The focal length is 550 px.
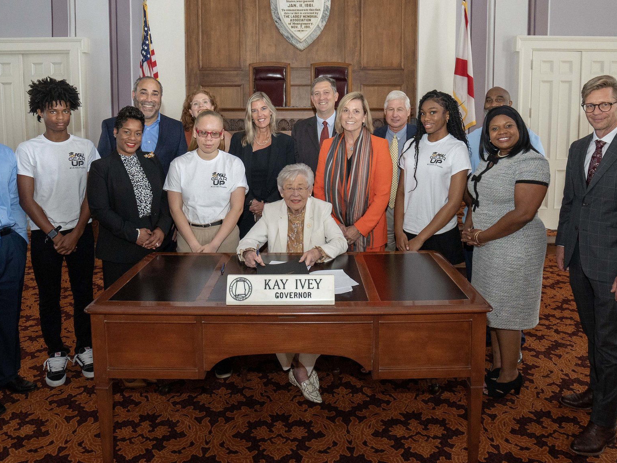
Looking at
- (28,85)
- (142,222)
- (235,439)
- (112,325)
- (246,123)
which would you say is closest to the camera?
(112,325)

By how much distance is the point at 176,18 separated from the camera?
6947 mm

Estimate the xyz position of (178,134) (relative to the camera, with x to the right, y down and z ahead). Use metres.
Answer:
(-0.84, -0.63, 3.48)

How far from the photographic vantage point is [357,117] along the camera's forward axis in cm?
314

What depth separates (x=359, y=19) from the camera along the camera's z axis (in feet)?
23.8

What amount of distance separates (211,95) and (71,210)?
128 centimetres

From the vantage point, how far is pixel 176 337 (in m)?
1.98

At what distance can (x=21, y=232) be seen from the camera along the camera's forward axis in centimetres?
267

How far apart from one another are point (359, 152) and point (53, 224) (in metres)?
1.73

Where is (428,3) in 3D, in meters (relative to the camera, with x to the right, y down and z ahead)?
(1.52, -2.89, 6.99)

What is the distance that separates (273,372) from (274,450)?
2.60 ft

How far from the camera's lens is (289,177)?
108 inches

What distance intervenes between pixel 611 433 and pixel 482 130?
1506 millimetres

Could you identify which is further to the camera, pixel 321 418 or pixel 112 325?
pixel 321 418

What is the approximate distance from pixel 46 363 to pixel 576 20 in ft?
23.5

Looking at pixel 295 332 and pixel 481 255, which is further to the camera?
pixel 481 255

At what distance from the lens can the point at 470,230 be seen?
2.77 meters

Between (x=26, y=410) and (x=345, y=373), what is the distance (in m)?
1.63

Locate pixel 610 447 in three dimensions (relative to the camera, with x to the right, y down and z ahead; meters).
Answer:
(1.27, 0.91, 2.35)

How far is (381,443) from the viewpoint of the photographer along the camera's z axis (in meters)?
2.35

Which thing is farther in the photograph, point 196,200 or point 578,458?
point 196,200

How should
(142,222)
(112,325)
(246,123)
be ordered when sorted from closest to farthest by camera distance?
(112,325) < (142,222) < (246,123)

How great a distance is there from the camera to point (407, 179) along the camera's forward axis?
10.3 ft
